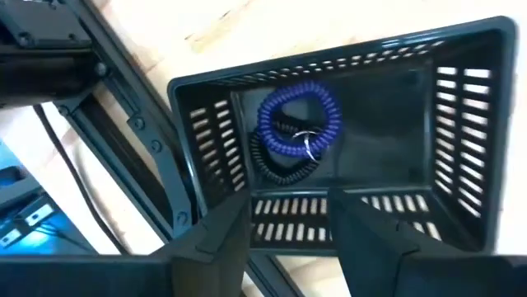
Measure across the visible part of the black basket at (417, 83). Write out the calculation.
Actual span ≈ 15.5 cm
Edges: (196, 190), (506, 131)
Span in pixels = √((506 - 196)² + (190 - 131)²) = 316 px
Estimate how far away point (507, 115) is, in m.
0.108
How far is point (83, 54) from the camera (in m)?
0.170
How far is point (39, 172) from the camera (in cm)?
28.3
